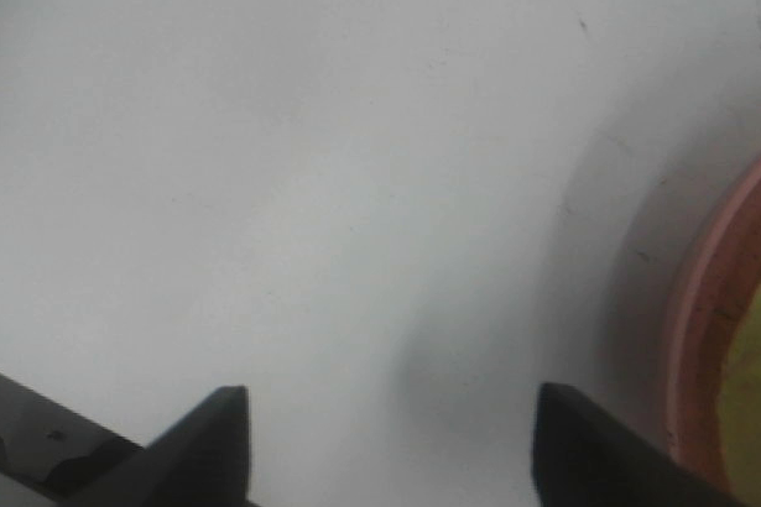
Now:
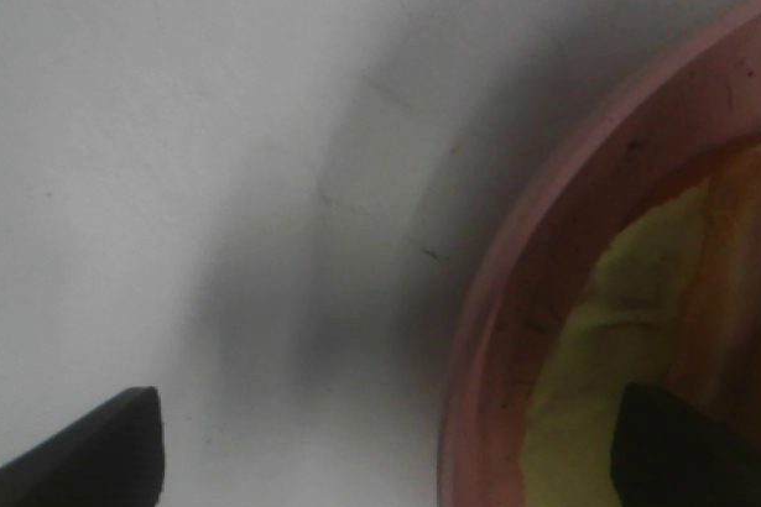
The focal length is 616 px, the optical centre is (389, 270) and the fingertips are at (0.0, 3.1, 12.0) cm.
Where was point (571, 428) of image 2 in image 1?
[758, 380]
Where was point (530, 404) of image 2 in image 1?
[725, 362]
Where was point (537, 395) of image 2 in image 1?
[731, 353]
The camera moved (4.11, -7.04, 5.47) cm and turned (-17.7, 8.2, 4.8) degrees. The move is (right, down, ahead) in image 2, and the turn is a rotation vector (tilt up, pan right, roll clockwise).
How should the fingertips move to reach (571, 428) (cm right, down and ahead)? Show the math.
Match in image 1: (758, 380)
Lens distortion: small
Without the rotation = (758, 380) rotated by (17.7, -8.2, -4.8) degrees = (646, 161)
Parallax in y = 161 - 428 = -267 px
Pixels from centre = 161 - 270 = -109 px
Depth = (focal length · move down - pixels from centre · move ahead) / parallax = (616 · (-7.04) - (-109) · 5.47) / (-267) = (-4336.64 - (-596.23)) / (-267) = -3740.41 / (-267) = 14.0 cm
Right of the camera = (x - centre x) · depth / focal length = (571 - 389) · 14.0 / 616 = 4.1 cm
Down from the camera = (y - centre y) · depth / focal length = (428 - 270) · 14.0 / 616 = 3.6 cm
Offset = (right, down, depth) - fingertips = (4.1, 3.6, 14.0) - (0.0, 3.1, 12.0) = (4.1, 0.5, 2.0) cm
Between the fingers? no
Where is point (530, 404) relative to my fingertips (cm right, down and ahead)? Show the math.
Match in image 1: (725, 362)
Lens distortion: small
Without the rotation = (725, 362) rotated by (17.7, -8.2, -4.8) degrees = (618, 147)
Parallax in y = 147 - 404 = -257 px
Pixels from centre = 147 - 270 = -123 px
Depth = (focal length · move down - pixels from centre · move ahead) / parallax = (616 · (-7.04) - (-123) · 5.47) / (-257) = (-4336.64 - (-672.81)) / (-257) = -3663.83 / (-257) = 14.3 cm
Right of the camera = (x - centre x) · depth / focal length = (530 - 389) · 14.3 / 616 = 3.3 cm
Down from the camera = (y - centre y) · depth / focal length = (404 - 270) · 14.3 / 616 = 3.1 cm
Offset = (right, down, depth) - fingertips = (3.3, 3.1, 14.3) - (0.0, 3.1, 12.0) = (3.3, 0.0, 2.3) cm
Between the fingers? no
